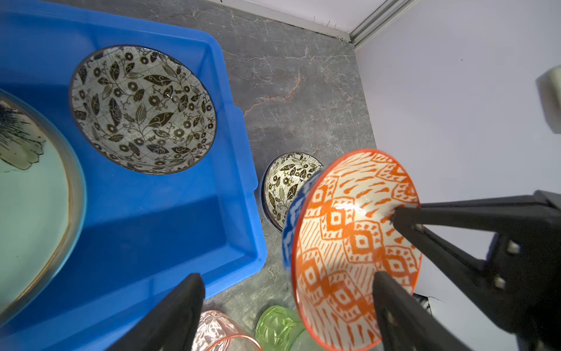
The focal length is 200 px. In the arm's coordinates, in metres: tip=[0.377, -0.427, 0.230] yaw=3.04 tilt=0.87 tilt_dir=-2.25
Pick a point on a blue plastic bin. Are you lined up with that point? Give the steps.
Blue plastic bin: at (166, 227)
Spot straight below the gripper: (197, 246)
Error right in the image ~ -0.039 m
Error up in the image ~ 0.023 m
Image right, in the arm's axes = (cos(yaw), sin(yaw)) = (cos(3.04), sin(3.04)) = (-0.995, 0.101)
Image up, in the arm's axes = (-sin(yaw), cos(yaw)) = (-0.101, -0.995)
Move = error right * image right + error up * image up = -0.039 * (-0.995, 0.101) + 0.023 * (-0.101, -0.995) = (0.036, -0.027) m
Goal = tip + move = (0.377, -0.427) + (0.036, -0.027) = (0.413, -0.454) m
Distance to move = sqrt(0.036**2 + (-0.027)**2) = 0.045 m
Lined up (within 0.02 m)? 0.045 >= 0.02, so no
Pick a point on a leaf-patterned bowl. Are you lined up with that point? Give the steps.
Leaf-patterned bowl: at (143, 107)
Spot straight below the gripper: (197, 246)
Error right in the image ~ -0.077 m
Error up in the image ~ 0.148 m
Image right, in the arm's axes = (cos(yaw), sin(yaw)) = (cos(3.04), sin(3.04)) = (-0.995, 0.101)
Image up, in the arm's axes = (-sin(yaw), cos(yaw)) = (-0.101, -0.995)
Move = error right * image right + error up * image up = -0.077 * (-0.995, 0.101) + 0.148 * (-0.101, -0.995) = (0.062, -0.155) m
Goal = tip + move = (0.377, -0.427) + (0.062, -0.155) = (0.439, -0.582) m
Distance to move = sqrt(0.062**2 + (-0.155)**2) = 0.167 m
Lined up (within 0.02 m)? 0.167 >= 0.02, so no
